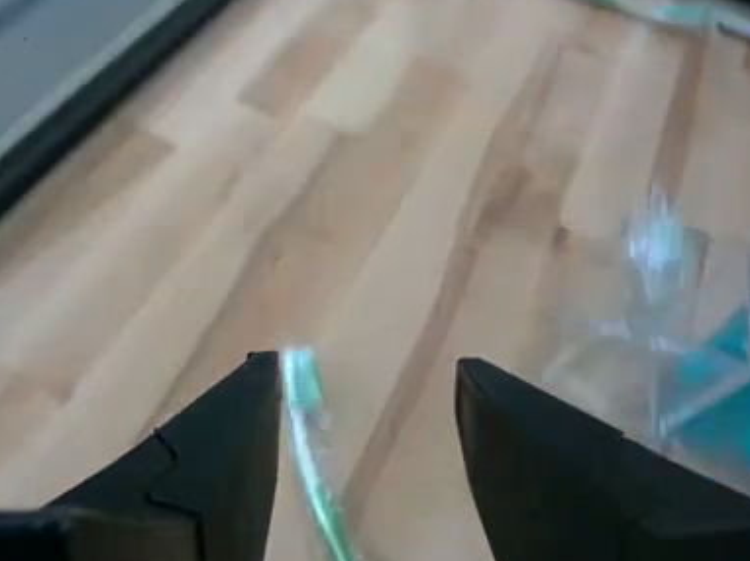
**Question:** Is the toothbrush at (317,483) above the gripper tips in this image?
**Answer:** No.

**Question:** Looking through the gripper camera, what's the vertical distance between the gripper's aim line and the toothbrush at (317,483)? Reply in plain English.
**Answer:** In the tool frame, the toothbrush at (317,483)'s up/down displacement from the approach line is 12.6 cm down.

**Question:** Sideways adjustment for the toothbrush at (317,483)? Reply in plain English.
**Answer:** The arm's lateral step to align the jaws with the toothbrush at (317,483) is 0.8 cm left.

